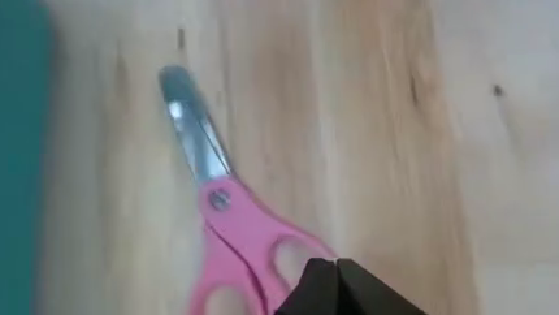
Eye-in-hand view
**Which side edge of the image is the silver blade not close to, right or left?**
right

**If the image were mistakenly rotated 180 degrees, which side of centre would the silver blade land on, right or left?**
right

